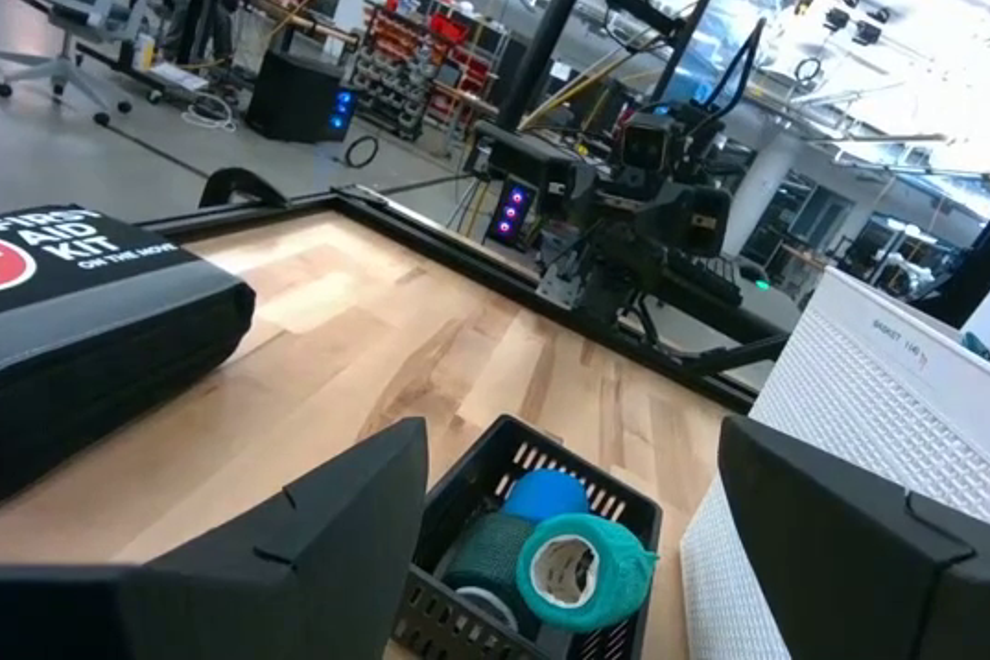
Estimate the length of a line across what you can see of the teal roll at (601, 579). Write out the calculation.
Physical size ≈ 5.8 cm
Edge pixels: (520, 552), (648, 595)
Size in pixels = sqrt((648 - 520)^2 + (595 - 552)^2) = 135 px
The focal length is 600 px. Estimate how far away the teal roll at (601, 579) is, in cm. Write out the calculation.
Depth = focal length * physical size / size in pixels = 600 * 5.8 / 135 = 25.8 cm
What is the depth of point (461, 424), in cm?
44.8
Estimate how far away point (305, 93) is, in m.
4.45
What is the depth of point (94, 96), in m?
3.26
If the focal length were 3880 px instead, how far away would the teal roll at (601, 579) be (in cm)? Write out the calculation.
Depth = focal length * physical size / size in pixels = 3880 * 5.8 / 135 = 166.7 cm
